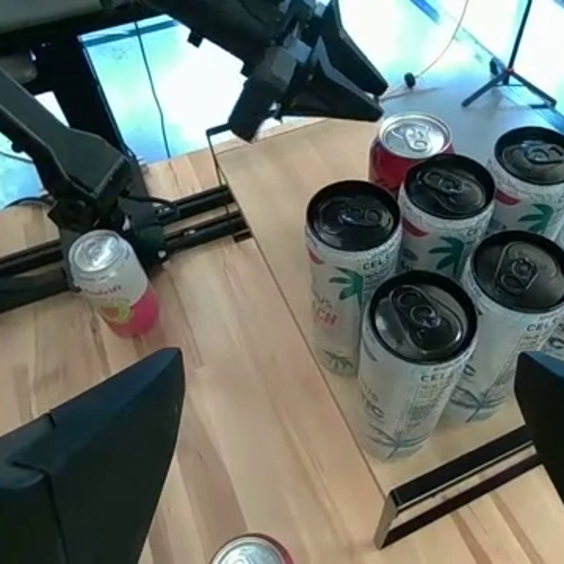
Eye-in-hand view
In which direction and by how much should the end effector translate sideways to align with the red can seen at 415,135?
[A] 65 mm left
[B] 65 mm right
B

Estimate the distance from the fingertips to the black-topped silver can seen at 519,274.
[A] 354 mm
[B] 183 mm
B

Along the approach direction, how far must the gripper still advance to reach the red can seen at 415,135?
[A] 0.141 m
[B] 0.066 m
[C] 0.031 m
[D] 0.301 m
D

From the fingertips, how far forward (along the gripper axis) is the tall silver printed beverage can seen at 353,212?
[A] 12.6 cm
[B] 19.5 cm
B

